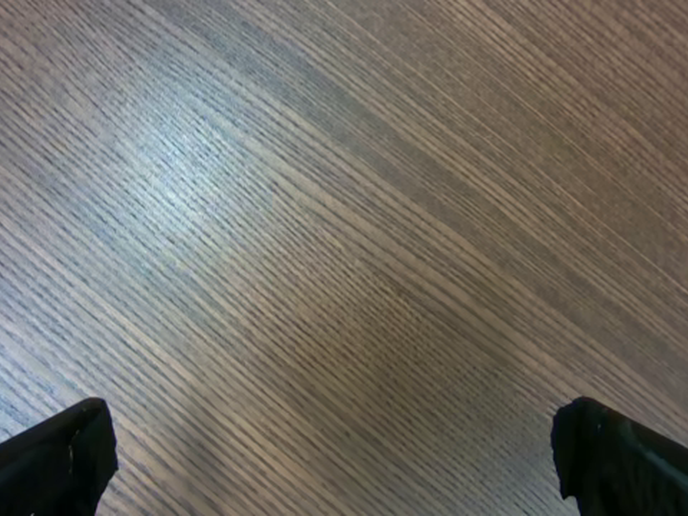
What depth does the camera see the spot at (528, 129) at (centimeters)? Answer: About 16.4 cm
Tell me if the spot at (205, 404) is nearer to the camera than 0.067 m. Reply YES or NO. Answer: NO
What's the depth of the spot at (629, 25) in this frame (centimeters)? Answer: About 17.2 cm
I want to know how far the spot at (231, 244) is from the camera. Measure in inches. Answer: About 5.9 in
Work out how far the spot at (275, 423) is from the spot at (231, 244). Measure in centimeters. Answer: About 5.9 cm
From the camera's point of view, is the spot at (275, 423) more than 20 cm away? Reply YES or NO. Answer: NO
